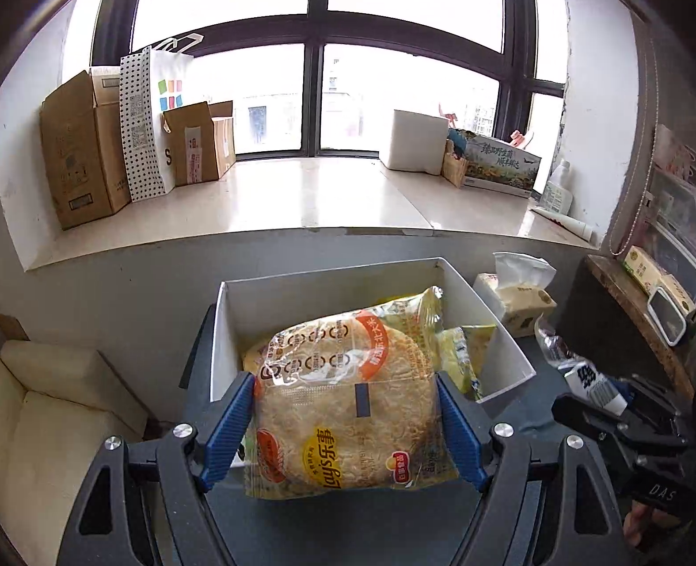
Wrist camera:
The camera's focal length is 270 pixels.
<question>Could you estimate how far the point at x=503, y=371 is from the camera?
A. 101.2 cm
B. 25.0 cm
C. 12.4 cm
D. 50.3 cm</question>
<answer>B.</answer>
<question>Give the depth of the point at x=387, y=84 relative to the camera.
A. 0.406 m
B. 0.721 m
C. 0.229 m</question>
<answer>B.</answer>
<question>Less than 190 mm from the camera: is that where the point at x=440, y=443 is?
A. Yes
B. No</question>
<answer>A.</answer>
